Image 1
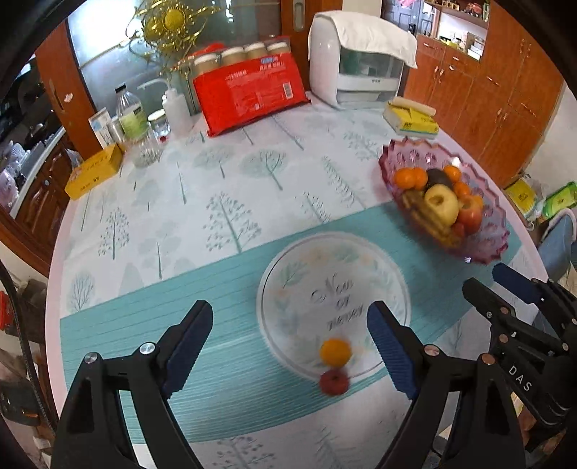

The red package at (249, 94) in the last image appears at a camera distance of 422 mm.
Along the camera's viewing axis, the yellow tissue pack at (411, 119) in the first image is 433 mm out.
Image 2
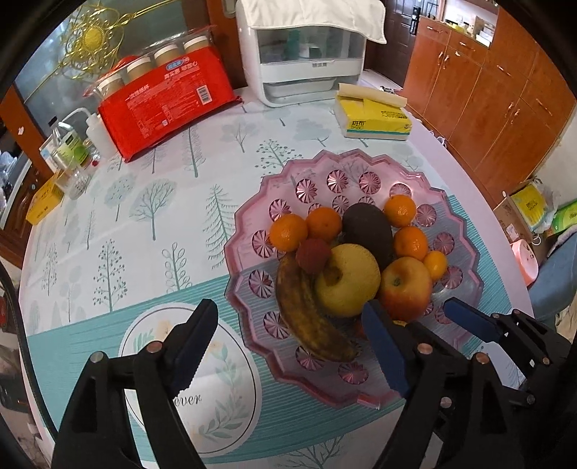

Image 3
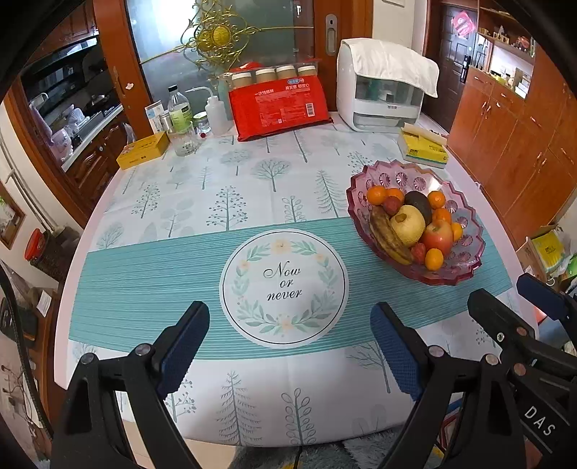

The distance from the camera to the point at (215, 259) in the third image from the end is 301 mm.
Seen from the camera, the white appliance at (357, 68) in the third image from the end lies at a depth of 418 mm.
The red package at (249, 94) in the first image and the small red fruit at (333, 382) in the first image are 557 mm apart.
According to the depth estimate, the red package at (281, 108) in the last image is 537 mm from the camera.
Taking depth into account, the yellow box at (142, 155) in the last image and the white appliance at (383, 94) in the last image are 767 mm apart.
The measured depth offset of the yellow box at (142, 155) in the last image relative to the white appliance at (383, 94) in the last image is 88 mm.
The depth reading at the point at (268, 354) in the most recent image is 283 mm.
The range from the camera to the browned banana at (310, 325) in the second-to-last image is 174 mm.
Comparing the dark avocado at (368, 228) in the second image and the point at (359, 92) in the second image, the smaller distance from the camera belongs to the dark avocado at (368, 228) in the second image.
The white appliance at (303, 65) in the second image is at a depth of 323 mm.
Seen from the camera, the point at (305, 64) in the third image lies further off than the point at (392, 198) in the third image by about 163 mm.
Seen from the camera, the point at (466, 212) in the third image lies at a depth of 331 mm.
